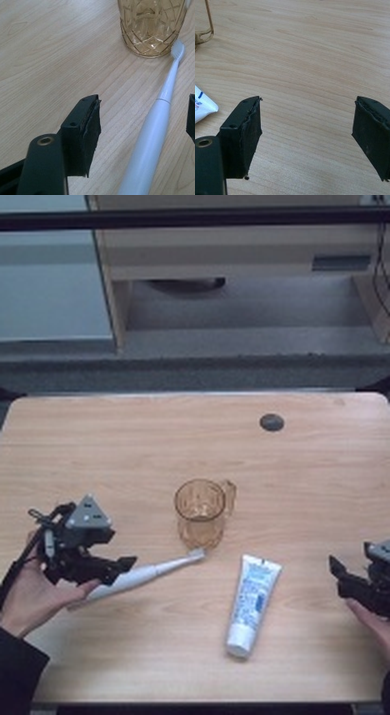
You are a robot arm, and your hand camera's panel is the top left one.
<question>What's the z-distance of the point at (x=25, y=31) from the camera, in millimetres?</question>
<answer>It's 264 mm away.</answer>
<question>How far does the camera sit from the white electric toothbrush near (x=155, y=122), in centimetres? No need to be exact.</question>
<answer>Its depth is about 16 cm.</answer>
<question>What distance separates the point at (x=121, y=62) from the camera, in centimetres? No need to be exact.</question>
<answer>Looks like 22 cm.</answer>
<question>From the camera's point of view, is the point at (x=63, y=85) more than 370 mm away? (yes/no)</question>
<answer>no</answer>
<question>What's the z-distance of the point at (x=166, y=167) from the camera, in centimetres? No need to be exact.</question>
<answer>That's 16 cm.</answer>
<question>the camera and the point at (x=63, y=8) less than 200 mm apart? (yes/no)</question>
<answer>no</answer>
